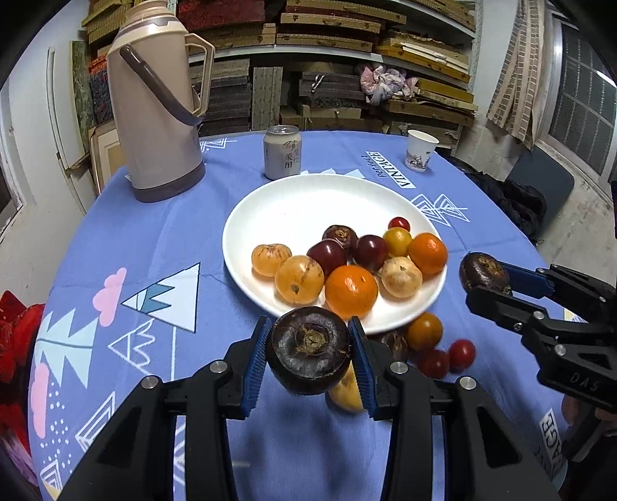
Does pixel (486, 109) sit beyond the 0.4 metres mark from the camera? yes
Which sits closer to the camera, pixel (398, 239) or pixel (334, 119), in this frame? pixel (398, 239)
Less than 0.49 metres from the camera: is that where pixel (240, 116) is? no
